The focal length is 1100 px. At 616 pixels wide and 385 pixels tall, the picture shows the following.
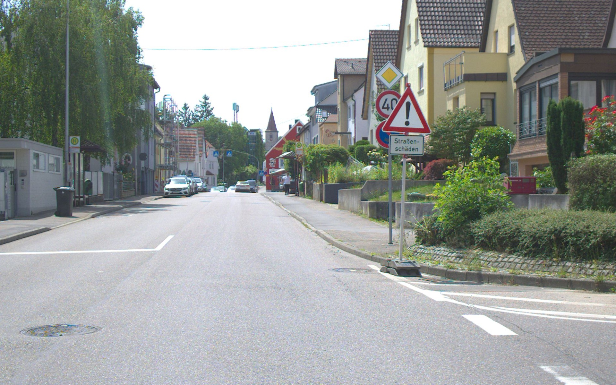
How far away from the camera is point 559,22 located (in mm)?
42889

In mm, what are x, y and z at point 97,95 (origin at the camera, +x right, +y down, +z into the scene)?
(-9379, -4136, 49345)

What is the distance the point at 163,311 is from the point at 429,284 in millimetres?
4992

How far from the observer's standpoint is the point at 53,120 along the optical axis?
49682 millimetres

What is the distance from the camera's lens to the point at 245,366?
858cm

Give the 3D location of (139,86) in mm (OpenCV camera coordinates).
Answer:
(-7890, -4804, 52219)

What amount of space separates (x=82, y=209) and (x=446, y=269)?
1098 inches

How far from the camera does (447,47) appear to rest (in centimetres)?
5728

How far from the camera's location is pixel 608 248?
15439 millimetres

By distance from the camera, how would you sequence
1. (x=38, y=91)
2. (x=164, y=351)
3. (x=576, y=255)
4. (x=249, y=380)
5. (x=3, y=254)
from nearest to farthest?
(x=249, y=380) < (x=164, y=351) < (x=576, y=255) < (x=3, y=254) < (x=38, y=91)

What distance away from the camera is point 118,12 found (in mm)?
51697

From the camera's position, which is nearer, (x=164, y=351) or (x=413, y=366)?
(x=413, y=366)

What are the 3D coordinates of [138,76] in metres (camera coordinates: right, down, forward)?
(-7.98, -5.32, 52.35)

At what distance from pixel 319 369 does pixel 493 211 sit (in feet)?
33.0

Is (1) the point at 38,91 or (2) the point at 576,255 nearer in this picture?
(2) the point at 576,255

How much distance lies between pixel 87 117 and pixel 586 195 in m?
33.1

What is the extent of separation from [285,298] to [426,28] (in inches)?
1942

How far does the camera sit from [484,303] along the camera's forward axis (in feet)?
42.1

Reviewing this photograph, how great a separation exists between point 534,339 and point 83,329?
4.36 m

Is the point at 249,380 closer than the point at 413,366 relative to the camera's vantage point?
Yes

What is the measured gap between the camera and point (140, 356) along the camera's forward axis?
29.6ft

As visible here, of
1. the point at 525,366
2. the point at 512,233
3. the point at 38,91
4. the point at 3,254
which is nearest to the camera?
the point at 525,366

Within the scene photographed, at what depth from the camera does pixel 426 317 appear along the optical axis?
11.6 m
